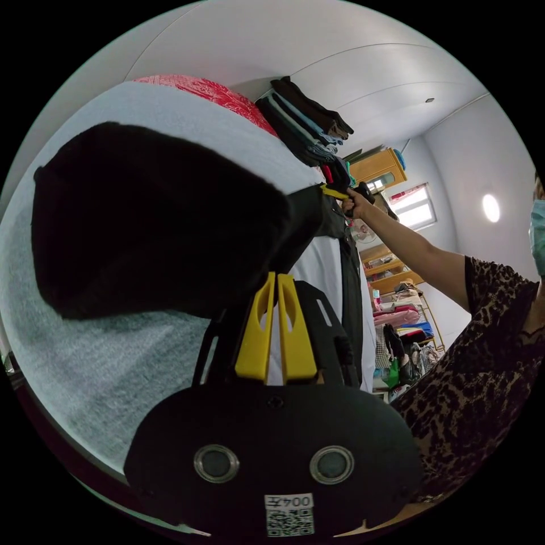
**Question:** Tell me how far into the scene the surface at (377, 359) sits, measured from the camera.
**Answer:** 118.7 centimeters.

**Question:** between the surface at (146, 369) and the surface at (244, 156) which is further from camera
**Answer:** The surface at (244, 156).

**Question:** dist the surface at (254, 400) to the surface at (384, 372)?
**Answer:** 183.1 centimeters.

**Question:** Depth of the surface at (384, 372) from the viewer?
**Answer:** 119.4 centimeters.

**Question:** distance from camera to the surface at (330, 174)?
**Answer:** 126.7 centimeters.

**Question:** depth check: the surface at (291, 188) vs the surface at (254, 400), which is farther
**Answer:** The surface at (291, 188).

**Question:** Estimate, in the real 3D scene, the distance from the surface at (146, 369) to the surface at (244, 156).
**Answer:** 28.7 centimeters.

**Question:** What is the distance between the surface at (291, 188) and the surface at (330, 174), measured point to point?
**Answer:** 132.0 centimeters.

